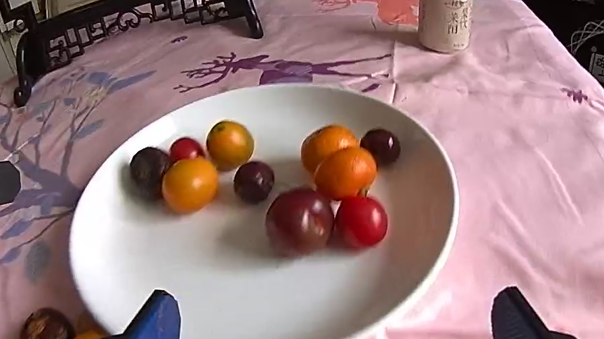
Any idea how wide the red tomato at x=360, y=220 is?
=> 3.0 centimeters.
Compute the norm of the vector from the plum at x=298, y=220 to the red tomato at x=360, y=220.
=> 3.5 centimeters.
